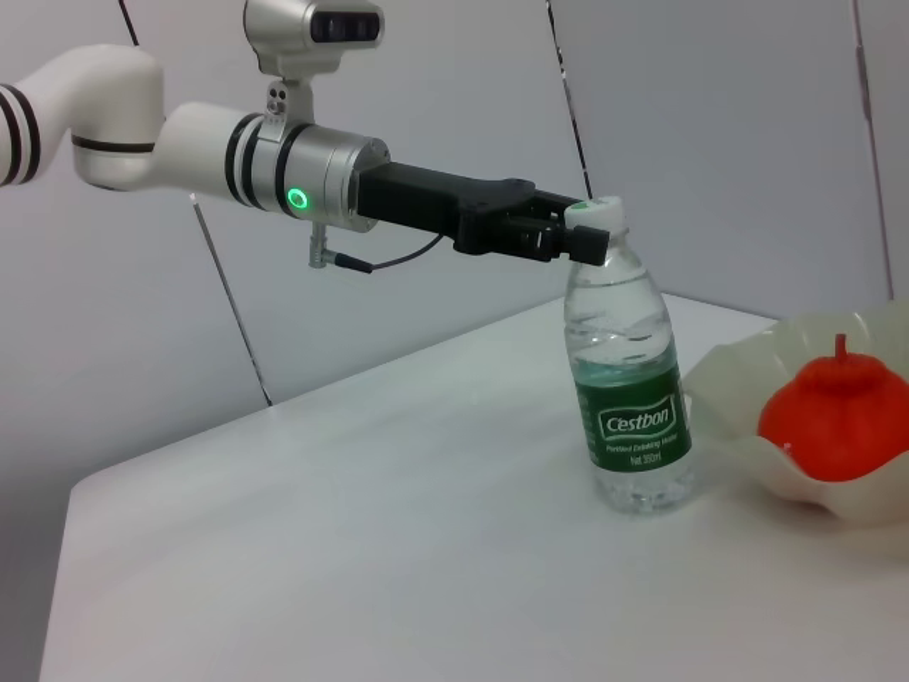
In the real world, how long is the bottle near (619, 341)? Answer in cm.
roughly 18.8 cm

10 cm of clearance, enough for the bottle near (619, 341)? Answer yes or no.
yes

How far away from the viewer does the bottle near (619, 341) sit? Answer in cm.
roughly 47.1 cm

